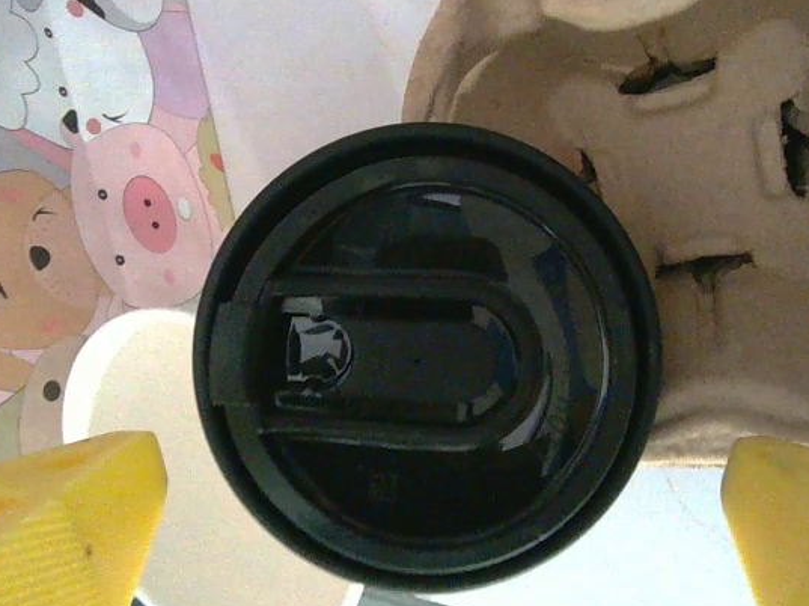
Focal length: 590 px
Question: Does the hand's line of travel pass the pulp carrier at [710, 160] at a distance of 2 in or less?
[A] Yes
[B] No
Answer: [B] No

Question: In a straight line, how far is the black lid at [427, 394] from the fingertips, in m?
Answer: 0.014 m

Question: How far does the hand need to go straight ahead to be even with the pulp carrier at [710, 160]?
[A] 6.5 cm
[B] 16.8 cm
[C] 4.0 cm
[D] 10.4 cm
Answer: [A] 6.5 cm

